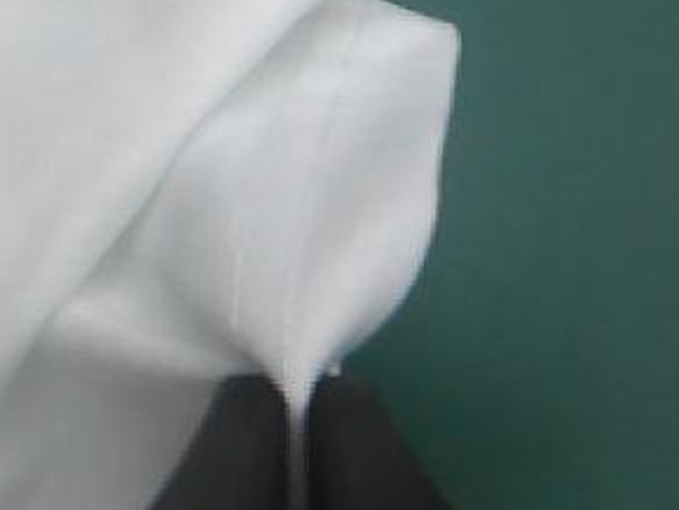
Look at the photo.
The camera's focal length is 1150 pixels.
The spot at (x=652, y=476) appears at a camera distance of 0.19 metres.
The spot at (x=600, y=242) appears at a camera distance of 0.19 metres.
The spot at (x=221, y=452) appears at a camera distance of 0.10 metres.
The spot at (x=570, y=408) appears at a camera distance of 0.19 metres.
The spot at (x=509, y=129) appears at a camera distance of 0.19 metres.
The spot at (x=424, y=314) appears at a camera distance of 0.19 metres.
